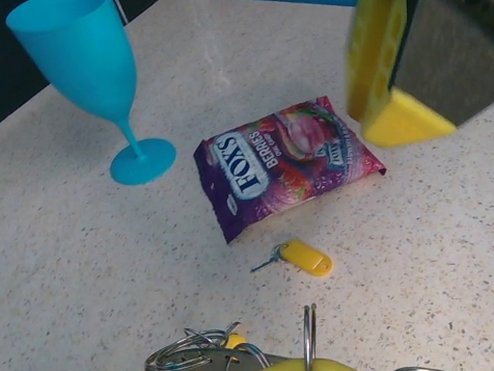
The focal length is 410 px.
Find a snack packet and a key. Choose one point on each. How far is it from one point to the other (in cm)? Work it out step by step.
Snack packet: at (277, 161), depth: about 38.2 cm
Key: at (275, 258), depth: about 35.0 cm
Offset across the image: about 8.9 cm
Depth offset = 38.2 - 35.0 = 3.2 cm
Distance = sqrt(offset across the image^2 + depth offset^2) = sqrt(8.9^2 + 3.2^2) = 9.5 cm
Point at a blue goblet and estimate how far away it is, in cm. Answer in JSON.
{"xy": [70, 31], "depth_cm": 30.1}
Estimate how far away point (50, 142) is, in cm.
49.3
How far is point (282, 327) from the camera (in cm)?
31.0
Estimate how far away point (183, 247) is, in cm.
36.9
